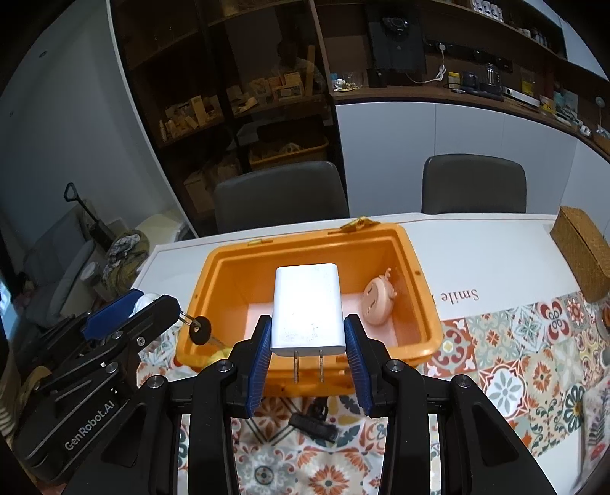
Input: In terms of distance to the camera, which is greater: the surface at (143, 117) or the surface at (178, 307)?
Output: The surface at (143, 117).
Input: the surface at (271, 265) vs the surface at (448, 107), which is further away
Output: The surface at (448, 107).
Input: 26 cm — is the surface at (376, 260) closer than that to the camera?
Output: No.
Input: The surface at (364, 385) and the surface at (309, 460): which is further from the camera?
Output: The surface at (309, 460).
